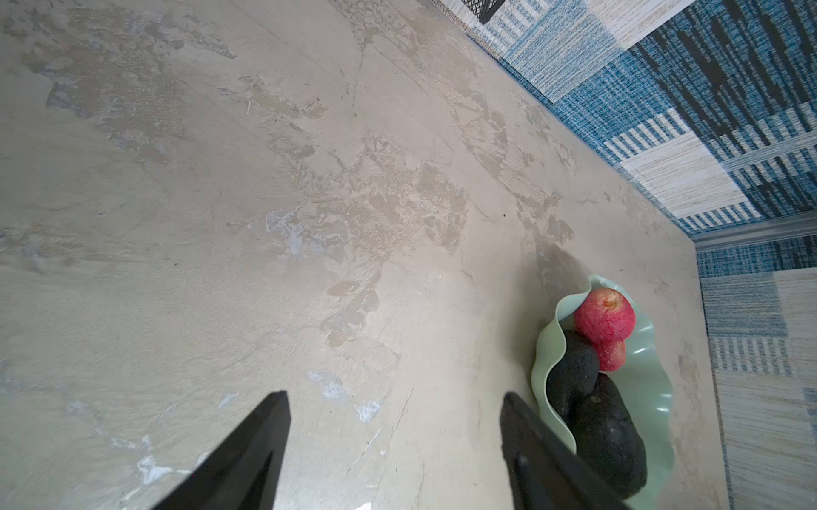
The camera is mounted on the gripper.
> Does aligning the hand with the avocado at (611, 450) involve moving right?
Yes.
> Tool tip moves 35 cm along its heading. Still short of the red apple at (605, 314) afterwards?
No.
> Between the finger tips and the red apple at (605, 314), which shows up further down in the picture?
The finger tips.
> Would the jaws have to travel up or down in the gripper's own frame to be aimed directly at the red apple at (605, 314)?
Down.
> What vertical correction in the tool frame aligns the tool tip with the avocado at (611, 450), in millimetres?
Down 175 mm.
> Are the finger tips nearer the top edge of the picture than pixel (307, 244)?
No.
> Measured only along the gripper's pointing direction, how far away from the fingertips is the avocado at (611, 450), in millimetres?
86 mm.
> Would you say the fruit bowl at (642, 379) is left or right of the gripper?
Right.
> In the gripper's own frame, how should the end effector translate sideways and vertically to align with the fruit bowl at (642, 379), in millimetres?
Right 322 mm, down 218 mm.
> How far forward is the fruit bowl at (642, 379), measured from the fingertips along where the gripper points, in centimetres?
19.0 cm.
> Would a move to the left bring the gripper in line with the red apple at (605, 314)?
No.
